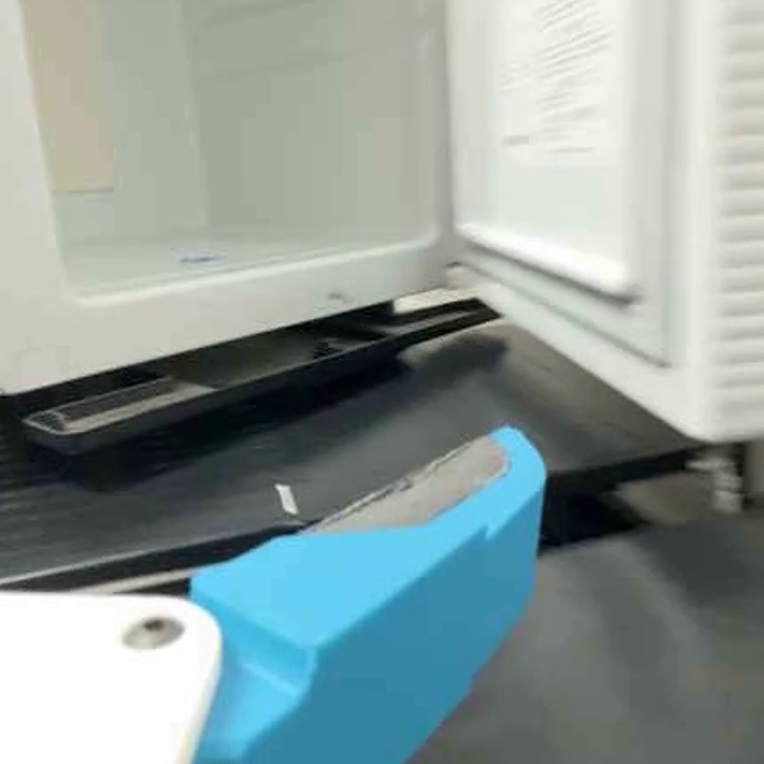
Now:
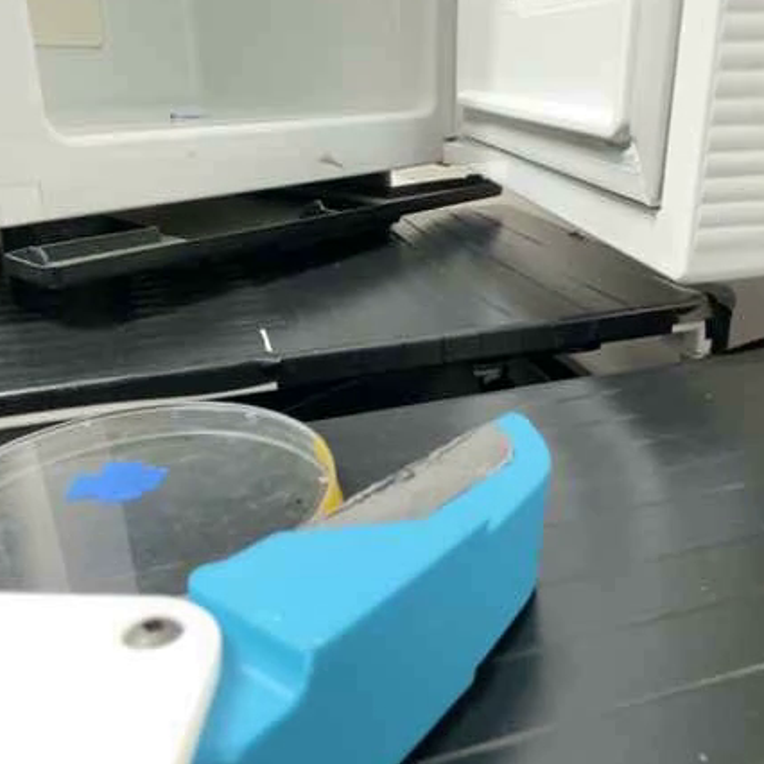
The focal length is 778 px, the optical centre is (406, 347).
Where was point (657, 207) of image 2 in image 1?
[670, 364]
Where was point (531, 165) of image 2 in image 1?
[537, 303]
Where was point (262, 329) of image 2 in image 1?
[279, 484]
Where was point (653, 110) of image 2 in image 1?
[658, 273]
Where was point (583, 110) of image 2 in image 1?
[588, 263]
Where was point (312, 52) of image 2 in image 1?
[316, 188]
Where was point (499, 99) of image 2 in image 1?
[501, 237]
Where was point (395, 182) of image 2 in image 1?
[401, 308]
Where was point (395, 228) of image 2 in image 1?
[402, 357]
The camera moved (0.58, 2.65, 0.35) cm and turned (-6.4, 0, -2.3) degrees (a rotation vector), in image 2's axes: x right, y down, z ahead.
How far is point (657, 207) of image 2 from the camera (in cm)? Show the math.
Match in image 1: (670, 364)
Lens distortion: small
Corrected for the turn = (670, 364) rotated by (6.4, 0, 2.3) degrees = (672, 288)
Shift in y = 288 − 207 = 81 px
Pixels from centre = 288 − 347 = -59 px
Depth = (focal length × move down − pixels from centre × move ahead) / shift = (778 × 2.65 − (-59) × 0.35) / 81 = (2061.7 − (-20.65)) / 81 = 2082.35 / 81 = 25.7 cm
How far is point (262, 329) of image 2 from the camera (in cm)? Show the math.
Match in image 1: (279, 484)
Lens distortion: small
Corrected for the turn = (279, 484) rotated by (6.4, 0, 2.3) degrees = (277, 391)
Shift in y = 391 − 329 = 62 px
Pixels from centre = 391 − 347 = 44 px
Depth = (focal length × move down − pixels from centre × move ahead) / shift = (778 × 2.65 − 44 × 0.35) / 62 = (2061.7 − 15.4) / 62 = 2046.3 / 62 = 33.0 cm
